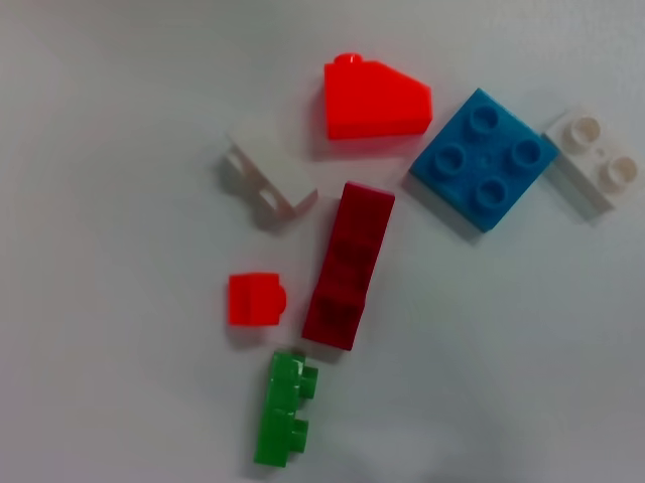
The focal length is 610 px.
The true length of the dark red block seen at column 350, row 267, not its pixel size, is 2 in.
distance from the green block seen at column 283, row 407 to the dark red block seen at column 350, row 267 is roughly 2 in
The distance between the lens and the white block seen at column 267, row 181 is 7 in.
